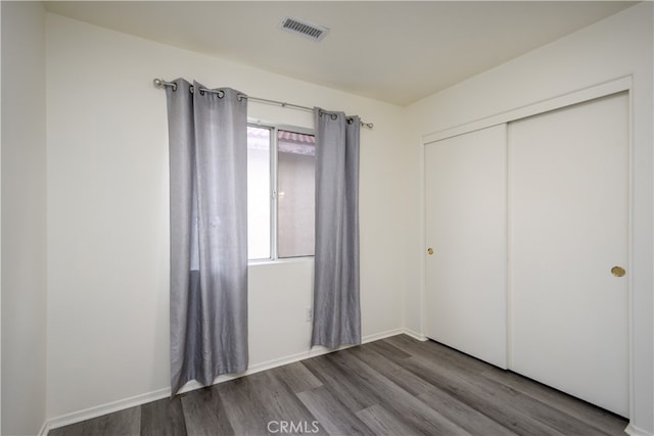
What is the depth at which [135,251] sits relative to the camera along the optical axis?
203 cm

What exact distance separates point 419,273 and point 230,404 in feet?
7.07

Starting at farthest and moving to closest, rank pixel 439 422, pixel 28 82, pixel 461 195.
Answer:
pixel 461 195 > pixel 439 422 > pixel 28 82

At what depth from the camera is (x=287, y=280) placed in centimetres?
264

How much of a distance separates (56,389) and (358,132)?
2.98 meters

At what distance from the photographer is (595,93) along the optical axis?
1920mm

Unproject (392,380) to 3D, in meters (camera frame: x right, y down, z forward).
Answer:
(0.53, 1.30, 2.35)

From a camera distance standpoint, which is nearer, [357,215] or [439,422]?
[439,422]

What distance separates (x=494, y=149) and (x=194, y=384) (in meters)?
3.08

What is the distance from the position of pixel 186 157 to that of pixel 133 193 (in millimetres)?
429

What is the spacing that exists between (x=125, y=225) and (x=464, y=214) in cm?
279

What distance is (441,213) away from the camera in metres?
2.98

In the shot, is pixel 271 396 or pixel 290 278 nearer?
pixel 271 396

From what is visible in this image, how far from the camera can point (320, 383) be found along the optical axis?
2309 millimetres

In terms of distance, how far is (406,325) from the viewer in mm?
3359

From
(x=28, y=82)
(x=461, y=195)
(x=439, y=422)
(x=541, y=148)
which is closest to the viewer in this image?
(x=28, y=82)

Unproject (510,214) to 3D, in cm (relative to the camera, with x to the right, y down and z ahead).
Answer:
(154, -3, 245)

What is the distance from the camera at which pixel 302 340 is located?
2711 mm

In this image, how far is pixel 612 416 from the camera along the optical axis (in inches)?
74.0

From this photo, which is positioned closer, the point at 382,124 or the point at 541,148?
the point at 541,148

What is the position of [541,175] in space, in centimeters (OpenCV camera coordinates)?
(164, -33, 225)

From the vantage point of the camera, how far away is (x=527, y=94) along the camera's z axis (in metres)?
2.26

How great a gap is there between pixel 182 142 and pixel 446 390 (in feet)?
8.73
